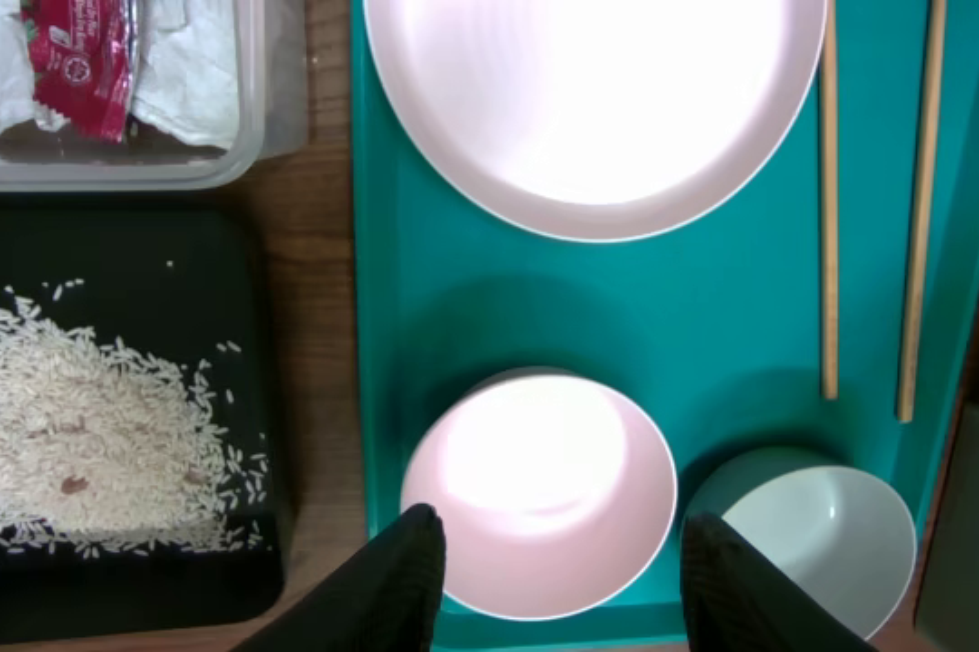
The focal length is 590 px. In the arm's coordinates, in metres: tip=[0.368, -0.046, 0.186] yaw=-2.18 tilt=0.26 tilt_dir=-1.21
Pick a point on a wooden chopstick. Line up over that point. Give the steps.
Wooden chopstick: at (932, 127)
Where the gripper would land: (503, 304)
Error right in the picture ≈ 0.207 m
Error up in the picture ≈ 0.083 m
Picture right, in the arm's axes = (cos(yaw), sin(yaw)) = (cos(-2.18), sin(-2.18)) = (-0.572, -0.820)
Picture up, in the arm's axes = (-sin(yaw), cos(yaw)) = (0.820, -0.572)
Move = error right × picture right + error up × picture up = 0.207 × (-0.572, -0.820) + 0.083 × (0.820, -0.572) = (-0.050, -0.217) m
Goal = tip + move = (0.368, -0.046) + (-0.050, -0.217) = (0.318, -0.263) m
Distance to move = √((-0.050)² + (-0.217)²) = 0.223 m
Already lined up (within 0.02 m)? 0.223 ≥ 0.02, so no
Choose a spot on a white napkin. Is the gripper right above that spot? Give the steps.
White napkin: at (187, 69)
Where the gripper would land: (503, 304)
Error right in the picture ≈ -0.119 m
Error up in the picture ≈ 0.097 m
Picture right, in the arm's axes = (cos(yaw), sin(yaw)) = (cos(-2.18), sin(-2.18)) = (-0.572, -0.820)
Picture up, in the arm's axes = (-sin(yaw), cos(yaw)) = (0.820, -0.572)
Move = error right × picture right + error up × picture up = -0.119 × (-0.572, -0.820) + 0.097 × (0.820, -0.572) = (0.148, 0.042) m
Goal = tip + move = (0.368, -0.046) + (0.148, 0.042) = (0.516, -0.004) m
Distance to move = √(0.148² + 0.042²) = 0.154 m
Lined up (within 0.02 m)? 0.154 ≥ 0.02, so no
